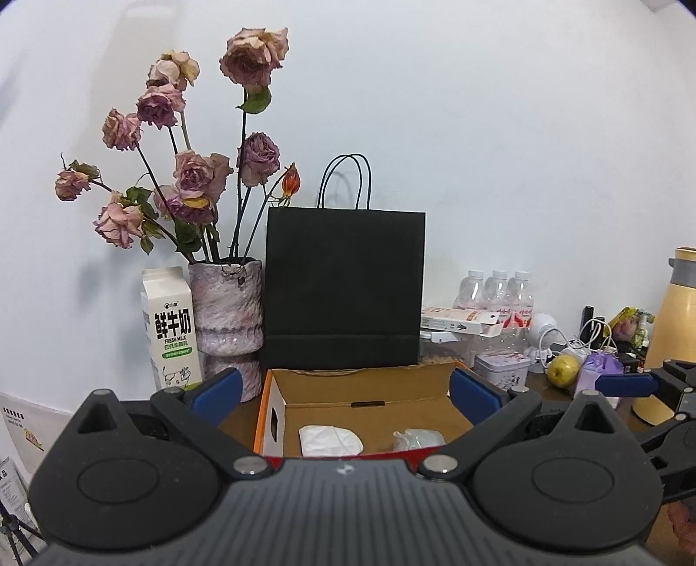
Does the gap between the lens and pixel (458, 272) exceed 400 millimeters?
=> Yes
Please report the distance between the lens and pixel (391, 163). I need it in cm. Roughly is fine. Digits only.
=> 60
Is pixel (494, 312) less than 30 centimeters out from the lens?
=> No
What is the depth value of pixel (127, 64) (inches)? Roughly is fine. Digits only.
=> 19
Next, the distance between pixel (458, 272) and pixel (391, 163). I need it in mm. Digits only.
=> 264
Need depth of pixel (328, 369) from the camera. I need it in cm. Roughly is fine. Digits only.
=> 52
